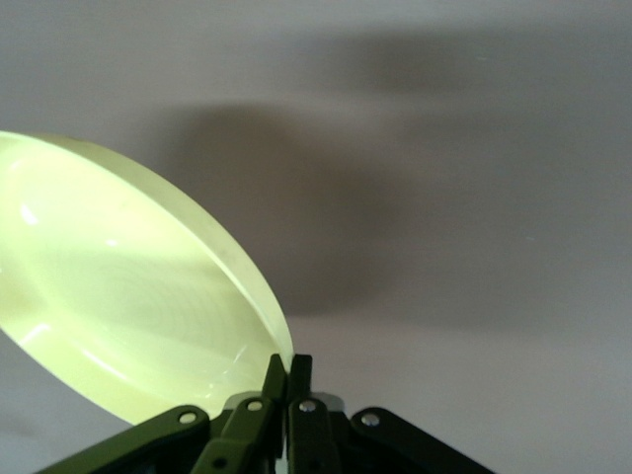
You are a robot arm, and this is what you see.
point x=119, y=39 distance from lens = 9.9 inches
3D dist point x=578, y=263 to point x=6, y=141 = 13.5 inches
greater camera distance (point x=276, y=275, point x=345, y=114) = Point x=276, y=275
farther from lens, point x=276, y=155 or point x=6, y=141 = Point x=276, y=155
